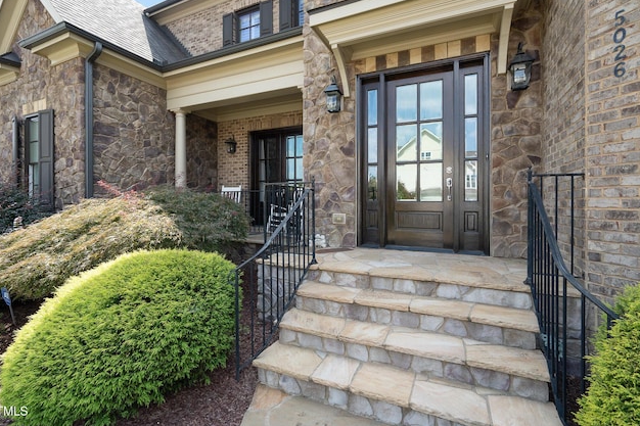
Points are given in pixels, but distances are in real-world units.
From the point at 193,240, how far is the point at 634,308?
11.3 ft

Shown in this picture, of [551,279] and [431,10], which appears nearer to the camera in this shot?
[551,279]

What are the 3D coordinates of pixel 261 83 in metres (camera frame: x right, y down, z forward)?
(-1.00, -2.20, 5.16)

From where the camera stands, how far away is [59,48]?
15.9 ft

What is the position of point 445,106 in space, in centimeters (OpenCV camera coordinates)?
(145, -123, 352)

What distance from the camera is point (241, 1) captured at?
6565 mm

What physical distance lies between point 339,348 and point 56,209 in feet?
18.4

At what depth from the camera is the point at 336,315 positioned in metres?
2.53

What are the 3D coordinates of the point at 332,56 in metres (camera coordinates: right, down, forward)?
(0.17, -2.05, 3.98)

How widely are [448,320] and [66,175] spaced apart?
236 inches

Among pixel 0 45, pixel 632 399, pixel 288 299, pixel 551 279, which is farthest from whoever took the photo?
pixel 0 45

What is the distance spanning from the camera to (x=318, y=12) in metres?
3.42

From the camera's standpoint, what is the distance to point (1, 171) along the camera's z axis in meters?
6.12

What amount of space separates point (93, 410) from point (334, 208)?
2946 mm

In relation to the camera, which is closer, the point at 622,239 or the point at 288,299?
the point at 622,239

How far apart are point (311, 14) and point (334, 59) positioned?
62 cm

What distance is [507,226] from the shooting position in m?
3.26

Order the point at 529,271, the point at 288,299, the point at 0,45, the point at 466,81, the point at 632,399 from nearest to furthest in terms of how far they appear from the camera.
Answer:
1. the point at 632,399
2. the point at 529,271
3. the point at 288,299
4. the point at 466,81
5. the point at 0,45

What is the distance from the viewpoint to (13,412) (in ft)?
5.96

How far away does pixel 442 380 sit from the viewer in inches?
76.0

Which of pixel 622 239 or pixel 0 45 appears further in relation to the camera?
pixel 0 45

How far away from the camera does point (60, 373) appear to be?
5.90 feet

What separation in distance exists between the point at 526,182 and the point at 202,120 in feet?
20.5
